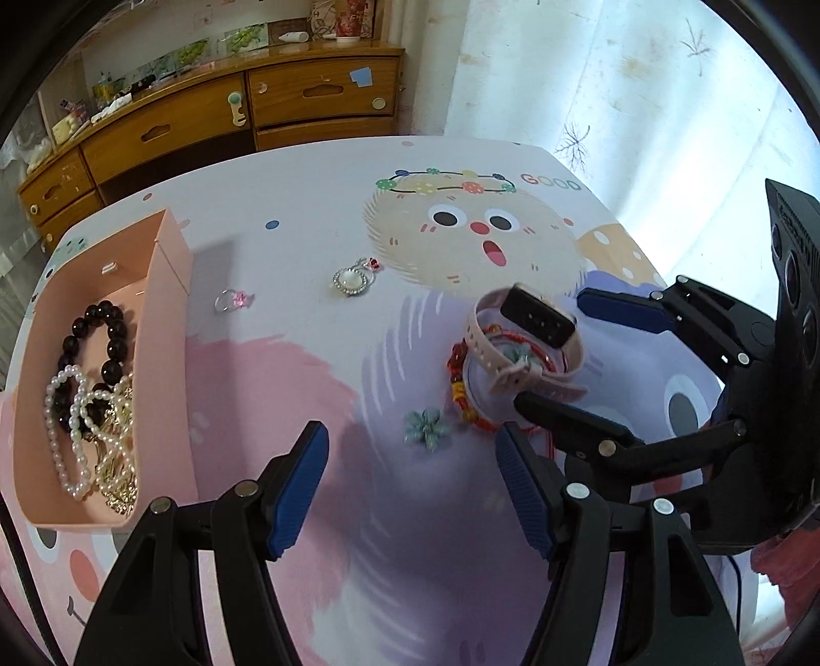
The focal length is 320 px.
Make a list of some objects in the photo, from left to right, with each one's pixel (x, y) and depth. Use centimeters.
1. pink gem ring: [230, 300]; 16.8 cm
2. wooden drawer cabinet: [317, 131]; 59.5 cm
3. pink gem ring: [355, 279]; 18.0 cm
4. red beaded bracelet: [455, 365]; 15.6 cm

